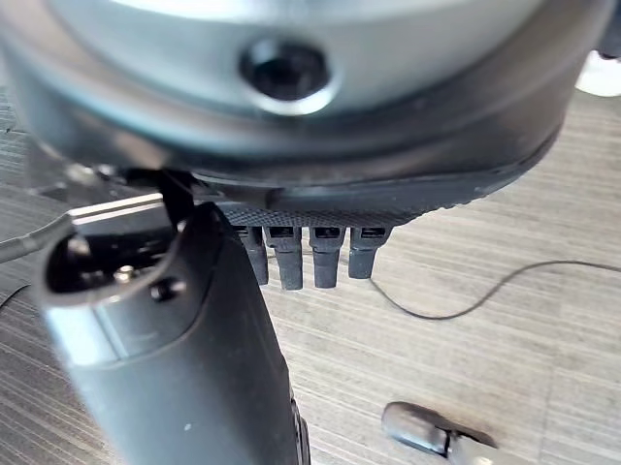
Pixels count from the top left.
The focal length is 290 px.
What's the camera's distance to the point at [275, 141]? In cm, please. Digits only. 5.1
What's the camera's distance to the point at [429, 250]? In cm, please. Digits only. 69.3
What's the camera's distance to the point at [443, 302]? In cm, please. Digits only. 65.7
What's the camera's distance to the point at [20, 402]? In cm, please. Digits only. 85.4
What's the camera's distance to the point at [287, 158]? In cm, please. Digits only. 5.4
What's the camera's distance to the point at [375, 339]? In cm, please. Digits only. 66.7
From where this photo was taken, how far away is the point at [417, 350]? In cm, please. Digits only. 64.3
